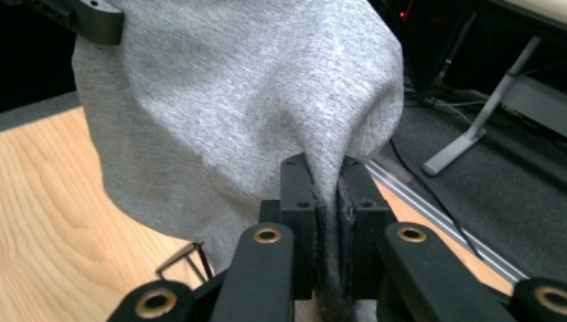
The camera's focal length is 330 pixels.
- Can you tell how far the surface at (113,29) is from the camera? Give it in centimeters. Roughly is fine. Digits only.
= 17
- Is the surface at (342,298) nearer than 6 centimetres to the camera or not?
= no
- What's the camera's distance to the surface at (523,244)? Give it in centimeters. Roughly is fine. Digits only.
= 120
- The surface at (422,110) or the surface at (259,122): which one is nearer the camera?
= surface at (259,122)
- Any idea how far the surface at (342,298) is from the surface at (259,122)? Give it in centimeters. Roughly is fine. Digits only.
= 8
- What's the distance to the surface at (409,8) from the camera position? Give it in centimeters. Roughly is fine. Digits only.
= 157
